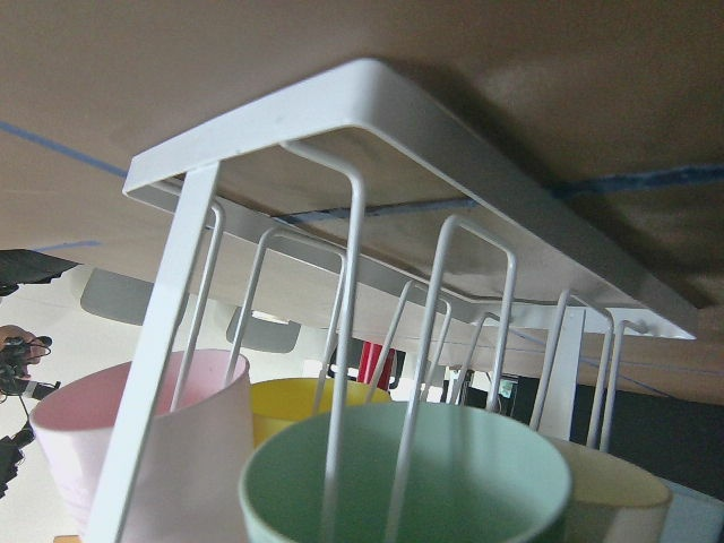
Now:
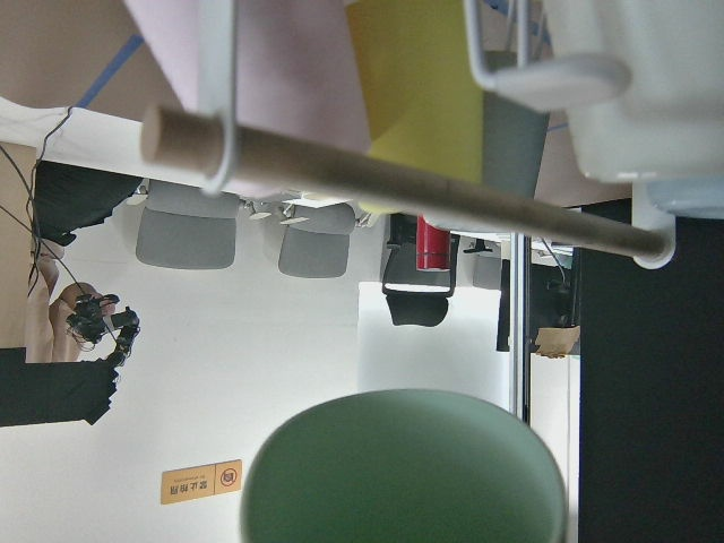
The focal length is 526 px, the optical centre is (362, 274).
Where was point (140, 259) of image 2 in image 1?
[84, 307]
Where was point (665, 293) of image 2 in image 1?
hidden
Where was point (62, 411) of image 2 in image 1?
out of view
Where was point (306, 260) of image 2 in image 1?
[255, 333]
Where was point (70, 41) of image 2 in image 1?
[23, 232]
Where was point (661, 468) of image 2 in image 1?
out of view
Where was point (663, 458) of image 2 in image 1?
out of view
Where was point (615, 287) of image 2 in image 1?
hidden
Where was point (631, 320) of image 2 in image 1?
hidden
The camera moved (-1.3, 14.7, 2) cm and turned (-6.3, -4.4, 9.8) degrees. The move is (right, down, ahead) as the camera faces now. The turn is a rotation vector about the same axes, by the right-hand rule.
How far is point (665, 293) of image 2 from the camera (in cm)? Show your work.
In image 1: hidden, so can't triangulate
Estimated depth ≈ 87.0 cm
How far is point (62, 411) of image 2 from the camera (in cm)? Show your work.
In image 1: out of view, so can't triangulate
Estimated depth ≈ 106.6 cm
